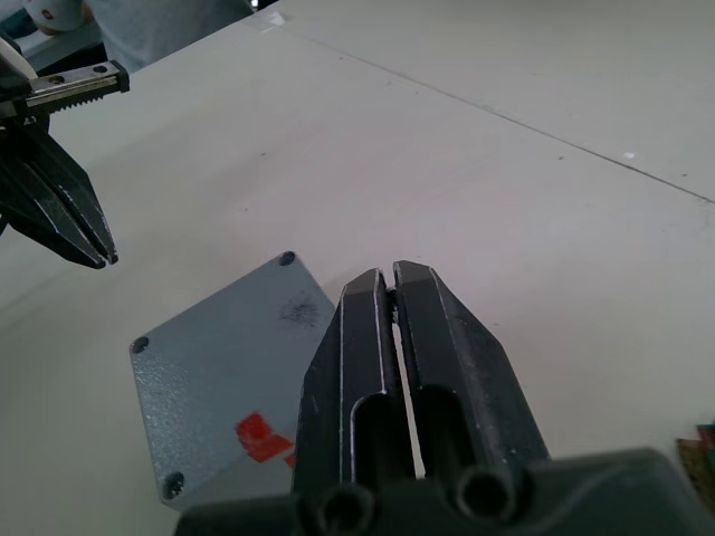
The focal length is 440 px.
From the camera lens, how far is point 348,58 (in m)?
0.44

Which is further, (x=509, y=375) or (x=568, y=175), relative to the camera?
(x=568, y=175)

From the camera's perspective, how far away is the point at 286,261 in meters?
0.18

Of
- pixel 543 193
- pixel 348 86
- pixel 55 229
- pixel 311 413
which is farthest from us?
pixel 348 86

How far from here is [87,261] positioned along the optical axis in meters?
0.16

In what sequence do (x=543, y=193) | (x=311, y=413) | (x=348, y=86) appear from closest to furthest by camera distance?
(x=311, y=413)
(x=543, y=193)
(x=348, y=86)

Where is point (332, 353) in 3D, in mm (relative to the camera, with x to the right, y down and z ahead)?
(-4, 14, 71)

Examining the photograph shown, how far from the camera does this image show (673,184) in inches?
9.69

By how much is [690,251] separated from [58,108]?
306 mm

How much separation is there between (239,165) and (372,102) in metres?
0.13

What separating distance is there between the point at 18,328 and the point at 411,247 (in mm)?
236

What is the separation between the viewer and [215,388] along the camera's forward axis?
0.14m

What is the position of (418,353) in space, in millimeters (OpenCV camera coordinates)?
(9, 13, 66)

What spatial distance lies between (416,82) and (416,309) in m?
0.36

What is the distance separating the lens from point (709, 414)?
16.0 cm

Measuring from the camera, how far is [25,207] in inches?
6.04

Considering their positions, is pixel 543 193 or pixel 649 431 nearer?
pixel 649 431

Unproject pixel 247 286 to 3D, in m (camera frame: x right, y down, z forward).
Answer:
(-0.043, 0.008, 0.171)

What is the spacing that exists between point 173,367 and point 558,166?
0.802 ft

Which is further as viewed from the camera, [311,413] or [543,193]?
[543,193]

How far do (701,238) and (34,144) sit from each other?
1.021 ft

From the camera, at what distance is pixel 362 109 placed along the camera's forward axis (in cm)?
36.4

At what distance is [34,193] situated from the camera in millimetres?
158
